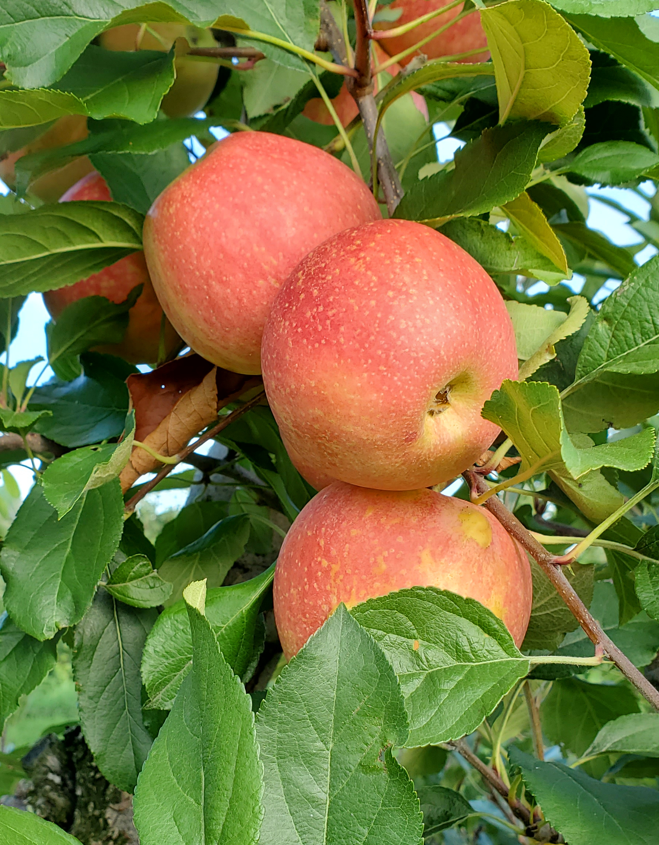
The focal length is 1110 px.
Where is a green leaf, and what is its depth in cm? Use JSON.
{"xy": [112, 687], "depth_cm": 40.1}
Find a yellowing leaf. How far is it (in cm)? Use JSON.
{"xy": [536, 229], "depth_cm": 36.6}
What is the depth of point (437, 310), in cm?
31.3
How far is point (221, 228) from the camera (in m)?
0.357
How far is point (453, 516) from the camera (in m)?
0.333
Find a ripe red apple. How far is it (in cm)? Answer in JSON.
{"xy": [385, 359], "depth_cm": 31.0}
